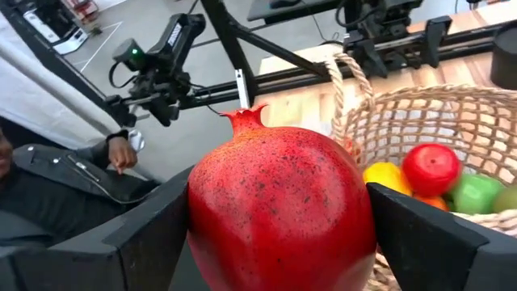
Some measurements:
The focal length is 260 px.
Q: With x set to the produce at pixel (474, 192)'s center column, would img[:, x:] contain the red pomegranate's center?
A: No.
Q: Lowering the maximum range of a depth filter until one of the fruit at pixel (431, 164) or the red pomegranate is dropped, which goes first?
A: The fruit.
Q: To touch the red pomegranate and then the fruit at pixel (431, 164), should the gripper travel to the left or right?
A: Right.
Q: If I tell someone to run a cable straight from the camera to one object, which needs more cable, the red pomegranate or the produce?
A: The produce.
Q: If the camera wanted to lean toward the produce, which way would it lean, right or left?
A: Right.
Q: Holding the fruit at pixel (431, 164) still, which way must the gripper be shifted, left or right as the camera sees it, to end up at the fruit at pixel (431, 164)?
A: Right.
